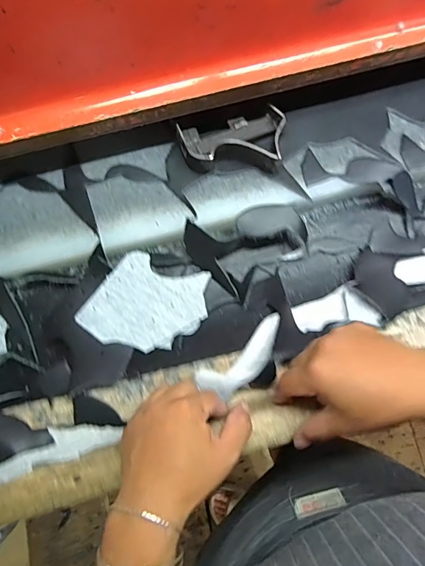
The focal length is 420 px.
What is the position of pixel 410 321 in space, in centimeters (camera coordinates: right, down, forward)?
(21.1, 4.1, 44.6)

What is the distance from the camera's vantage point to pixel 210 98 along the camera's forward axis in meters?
0.423

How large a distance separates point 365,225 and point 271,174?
127 mm

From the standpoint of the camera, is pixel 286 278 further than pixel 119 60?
Yes

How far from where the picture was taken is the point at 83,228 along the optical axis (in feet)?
1.475

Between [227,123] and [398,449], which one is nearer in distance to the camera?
[227,123]

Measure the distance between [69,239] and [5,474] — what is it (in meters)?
0.233

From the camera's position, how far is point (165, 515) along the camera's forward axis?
299 mm

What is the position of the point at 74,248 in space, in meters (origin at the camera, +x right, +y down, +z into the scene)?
(-0.147, -0.036, 0.447)

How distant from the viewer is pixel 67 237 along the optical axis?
0.448m

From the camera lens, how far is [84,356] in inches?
17.05

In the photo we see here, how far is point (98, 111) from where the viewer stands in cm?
40.7

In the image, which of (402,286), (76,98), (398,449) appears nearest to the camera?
(76,98)

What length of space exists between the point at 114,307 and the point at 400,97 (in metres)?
0.405

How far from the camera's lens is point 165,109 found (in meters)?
0.419

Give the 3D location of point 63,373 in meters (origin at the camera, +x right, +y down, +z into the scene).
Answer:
(-0.151, 0.092, 0.427)

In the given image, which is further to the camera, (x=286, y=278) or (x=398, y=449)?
(x=398, y=449)

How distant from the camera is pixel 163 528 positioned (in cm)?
29.6

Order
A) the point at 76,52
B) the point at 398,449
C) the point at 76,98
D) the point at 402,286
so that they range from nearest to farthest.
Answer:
the point at 76,52 → the point at 76,98 → the point at 402,286 → the point at 398,449

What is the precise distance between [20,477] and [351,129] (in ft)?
1.609

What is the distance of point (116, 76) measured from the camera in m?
0.392

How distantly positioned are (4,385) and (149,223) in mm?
225

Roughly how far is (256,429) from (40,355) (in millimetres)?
242
